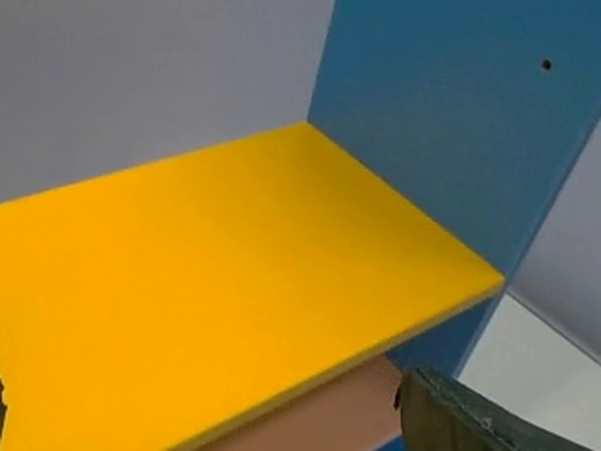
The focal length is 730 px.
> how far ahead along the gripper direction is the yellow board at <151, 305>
~164 mm.
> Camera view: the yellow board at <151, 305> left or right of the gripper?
Left.
